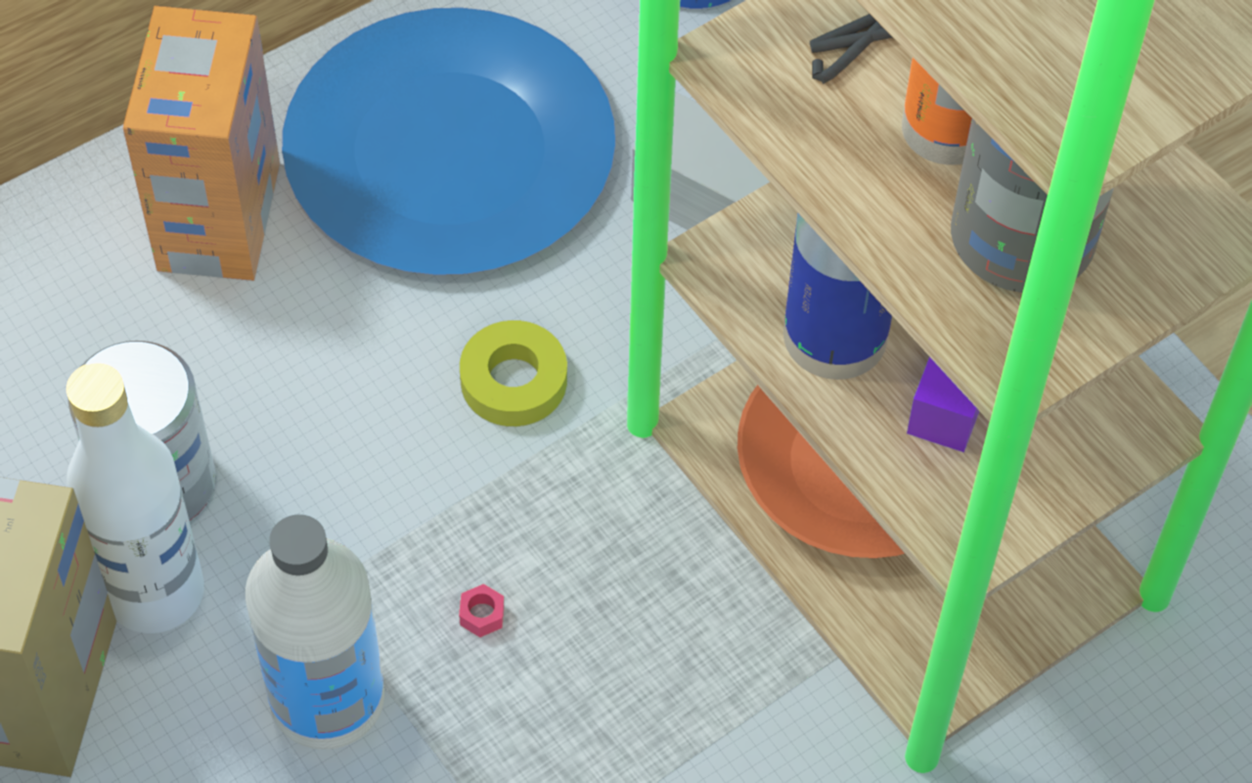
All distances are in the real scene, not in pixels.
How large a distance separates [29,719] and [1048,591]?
601 mm

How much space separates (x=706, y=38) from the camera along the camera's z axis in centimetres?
136.0

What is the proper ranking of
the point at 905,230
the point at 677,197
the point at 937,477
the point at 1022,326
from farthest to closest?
the point at 677,197, the point at 937,477, the point at 905,230, the point at 1022,326

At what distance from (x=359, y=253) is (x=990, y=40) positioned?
2.213 feet

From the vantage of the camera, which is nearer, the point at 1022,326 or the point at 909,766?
the point at 1022,326

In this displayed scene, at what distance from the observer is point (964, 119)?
129.0 centimetres

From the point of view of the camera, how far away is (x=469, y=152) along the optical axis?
5.825ft

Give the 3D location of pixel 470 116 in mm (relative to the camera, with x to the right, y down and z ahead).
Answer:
(-104, -184, 1791)

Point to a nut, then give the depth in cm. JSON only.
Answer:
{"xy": [477, 598], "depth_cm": 159.6}

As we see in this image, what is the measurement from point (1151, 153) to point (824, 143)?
25.7cm

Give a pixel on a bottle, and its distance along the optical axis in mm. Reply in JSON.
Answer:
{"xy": [131, 507], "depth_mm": 1468}

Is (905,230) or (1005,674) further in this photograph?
(1005,674)

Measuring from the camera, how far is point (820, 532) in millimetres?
1605

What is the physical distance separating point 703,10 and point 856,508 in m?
0.41

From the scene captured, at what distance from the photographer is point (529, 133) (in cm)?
178.4

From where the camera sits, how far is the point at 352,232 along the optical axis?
1.73 metres

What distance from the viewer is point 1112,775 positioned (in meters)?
1.55

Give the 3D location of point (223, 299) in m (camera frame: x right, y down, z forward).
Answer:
(-0.259, -0.060, 1.716)

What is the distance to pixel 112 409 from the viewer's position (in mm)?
1407
